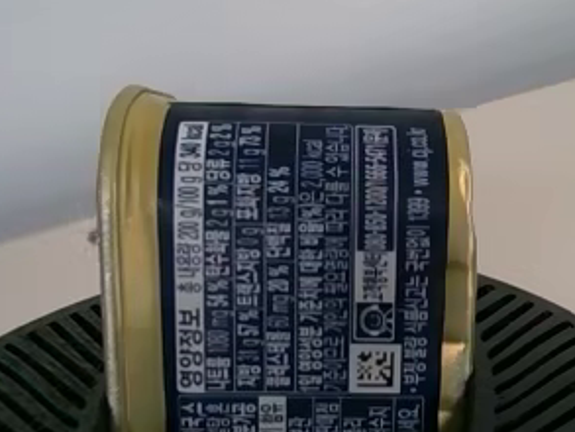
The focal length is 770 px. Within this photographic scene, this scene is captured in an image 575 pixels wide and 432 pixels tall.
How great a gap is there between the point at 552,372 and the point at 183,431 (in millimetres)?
50

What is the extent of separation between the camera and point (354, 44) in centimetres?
56.4

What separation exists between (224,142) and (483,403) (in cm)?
4.7

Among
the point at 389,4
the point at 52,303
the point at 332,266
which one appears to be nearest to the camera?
the point at 332,266

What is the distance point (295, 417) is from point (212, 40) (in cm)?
46.2

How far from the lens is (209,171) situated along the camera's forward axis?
98mm

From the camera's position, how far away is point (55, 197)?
570mm

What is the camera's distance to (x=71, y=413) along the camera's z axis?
98mm

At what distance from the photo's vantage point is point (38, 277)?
49.2 cm

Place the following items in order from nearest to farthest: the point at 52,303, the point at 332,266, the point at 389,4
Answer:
the point at 332,266 < the point at 52,303 < the point at 389,4

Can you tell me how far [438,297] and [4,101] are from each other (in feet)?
1.56

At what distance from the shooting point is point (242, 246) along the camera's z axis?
0.10 meters

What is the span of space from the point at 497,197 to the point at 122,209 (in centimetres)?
44.1

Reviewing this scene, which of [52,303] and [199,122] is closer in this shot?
[199,122]

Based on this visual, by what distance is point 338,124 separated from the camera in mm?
102

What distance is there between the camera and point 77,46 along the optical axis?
1.680 ft

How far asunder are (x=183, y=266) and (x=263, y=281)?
1.0 centimetres

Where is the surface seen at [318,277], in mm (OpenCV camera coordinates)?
(4, 8, 98)

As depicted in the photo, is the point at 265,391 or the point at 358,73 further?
the point at 358,73

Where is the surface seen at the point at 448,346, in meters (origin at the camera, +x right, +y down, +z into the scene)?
(0.021, 0.017, 0.098)

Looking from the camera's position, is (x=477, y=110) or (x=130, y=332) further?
(x=477, y=110)

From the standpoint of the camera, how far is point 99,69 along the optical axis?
1.721 feet

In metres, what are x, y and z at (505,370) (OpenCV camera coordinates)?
(0.030, 0.021, 0.103)
